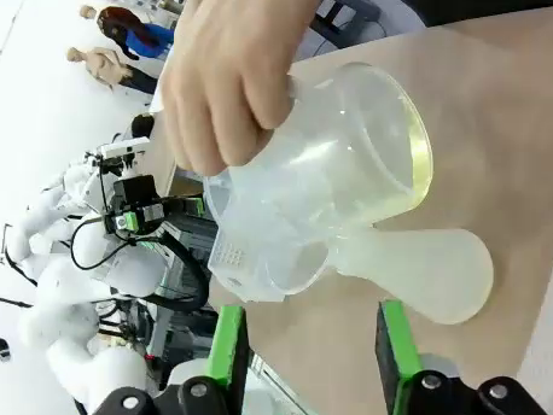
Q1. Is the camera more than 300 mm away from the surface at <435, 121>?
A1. Yes.

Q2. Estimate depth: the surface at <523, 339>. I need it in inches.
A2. 14.2 in.

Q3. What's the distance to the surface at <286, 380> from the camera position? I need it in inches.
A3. 26.5 in.

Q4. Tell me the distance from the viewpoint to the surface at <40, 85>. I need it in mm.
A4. 4163 mm.

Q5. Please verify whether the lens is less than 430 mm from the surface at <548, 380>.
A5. Yes.

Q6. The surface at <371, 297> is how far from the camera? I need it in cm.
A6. 56.3 cm.

